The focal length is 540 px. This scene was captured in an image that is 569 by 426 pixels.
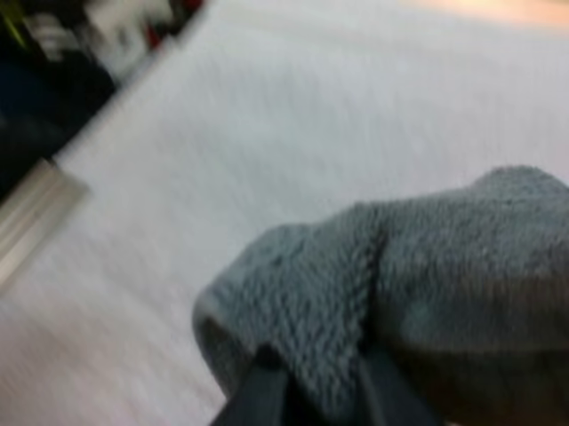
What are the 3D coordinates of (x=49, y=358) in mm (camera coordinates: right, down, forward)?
(-239, 136, 539)

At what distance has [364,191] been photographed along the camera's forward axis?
1.734 feet

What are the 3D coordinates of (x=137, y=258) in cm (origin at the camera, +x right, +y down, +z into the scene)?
(-15.9, 3.9, 56.3)

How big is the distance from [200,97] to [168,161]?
89 mm

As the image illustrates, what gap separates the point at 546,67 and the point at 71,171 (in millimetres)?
523

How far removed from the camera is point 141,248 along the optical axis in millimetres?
567

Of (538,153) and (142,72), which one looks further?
(142,72)

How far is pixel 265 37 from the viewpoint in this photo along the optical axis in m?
0.649

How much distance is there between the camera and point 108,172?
2.043ft

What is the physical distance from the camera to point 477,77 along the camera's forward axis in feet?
1.787

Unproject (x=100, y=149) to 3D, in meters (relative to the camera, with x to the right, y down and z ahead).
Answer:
(-0.224, -0.085, 0.642)

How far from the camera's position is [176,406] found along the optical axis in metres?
0.488

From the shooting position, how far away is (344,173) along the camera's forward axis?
0.542 m

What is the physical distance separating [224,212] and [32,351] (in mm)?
237

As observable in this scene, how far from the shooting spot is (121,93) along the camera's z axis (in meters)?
0.677

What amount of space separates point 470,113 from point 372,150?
3.95 inches

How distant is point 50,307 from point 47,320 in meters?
0.014

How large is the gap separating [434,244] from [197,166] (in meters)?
0.487

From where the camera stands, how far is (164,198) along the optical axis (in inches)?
23.13
